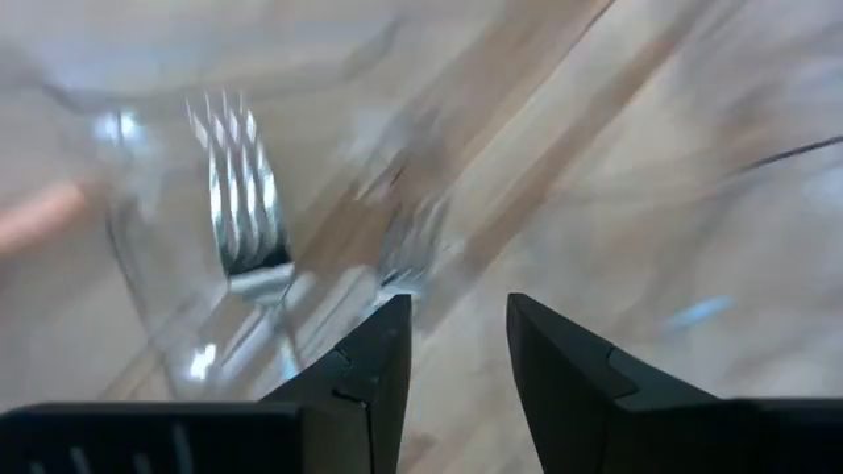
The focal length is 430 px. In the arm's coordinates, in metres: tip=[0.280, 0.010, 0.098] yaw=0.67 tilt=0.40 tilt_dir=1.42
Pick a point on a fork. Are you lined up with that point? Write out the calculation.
Fork: at (244, 210)
Going straight down, the gripper lands at: (381, 263)
Error right in the image ≈ -0.062 m
Error up in the image ≈ 0.026 m
Image right, in the arm's axes = (cos(yaw), sin(yaw)) = (cos(0.67), sin(0.67)) = (0.784, 0.621)
Image up, in the arm's axes = (-sin(yaw), cos(yaw)) = (-0.621, 0.784)
Move = error right × image right + error up × image up = -0.062 × (0.784, 0.621) + 0.026 × (-0.621, 0.784) = (-0.065, -0.018) m
New position = tip + move = (0.280, 0.010) + (-0.065, -0.018) = (0.215, -0.008) m
Length of the move = √((-0.065)² + (-0.018)²) = 0.067 m
Lined up (within 0.02 m)? 0.067 ≥ 0.02, so no
